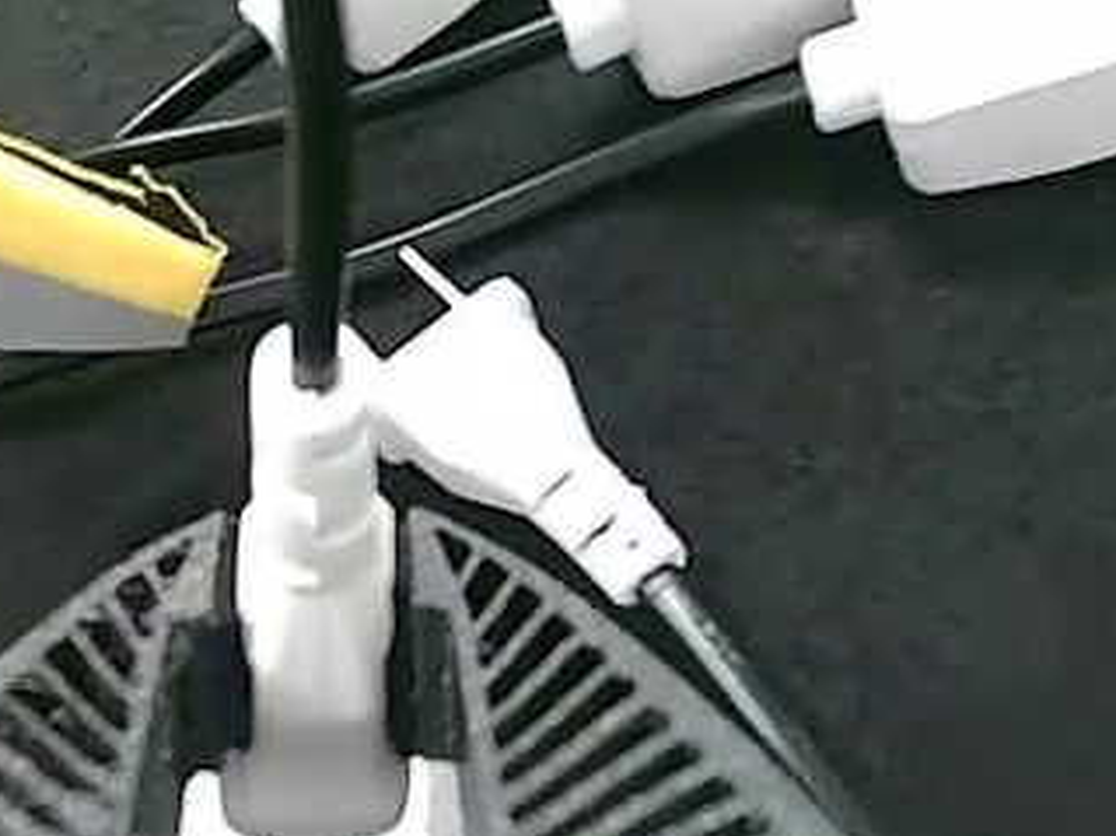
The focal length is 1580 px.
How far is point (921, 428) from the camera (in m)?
0.169
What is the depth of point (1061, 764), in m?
0.148
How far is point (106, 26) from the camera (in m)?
0.244
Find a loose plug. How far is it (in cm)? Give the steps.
Position in the image: (502, 424)
Edges: (435, 481), (575, 395)
Apparent span = sqrt((575 - 435)**2 + (481 - 395)**2) = 164 px
Actual span ~ 1.9 cm
Depth = focal length * actual span / apparent span = 1580 * 1.9 / 164 = 18.3 cm
